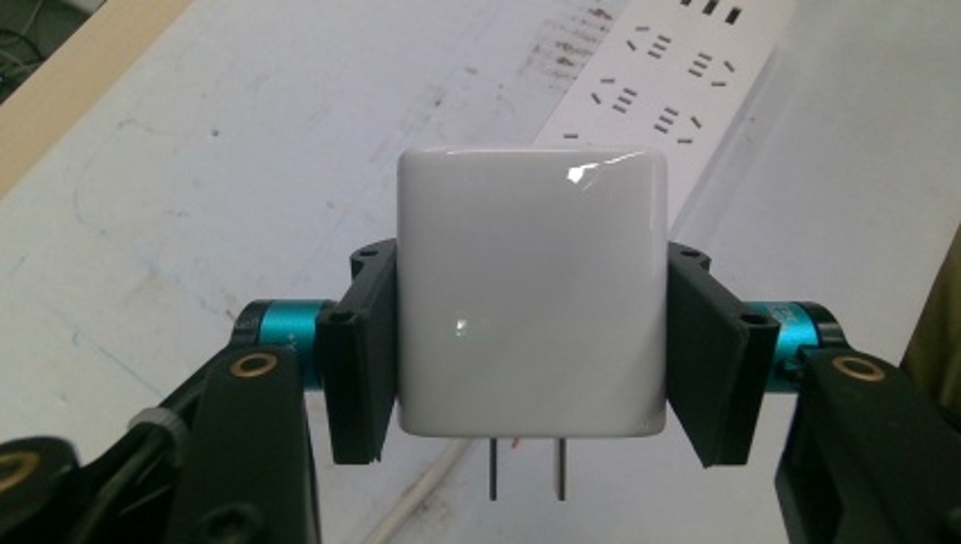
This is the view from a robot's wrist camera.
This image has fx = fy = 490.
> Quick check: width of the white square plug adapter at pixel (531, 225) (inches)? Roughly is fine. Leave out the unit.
2
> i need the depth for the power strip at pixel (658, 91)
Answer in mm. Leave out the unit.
273
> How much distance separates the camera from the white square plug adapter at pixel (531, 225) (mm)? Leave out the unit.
88
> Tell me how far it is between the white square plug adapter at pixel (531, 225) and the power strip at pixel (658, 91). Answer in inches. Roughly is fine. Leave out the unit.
9
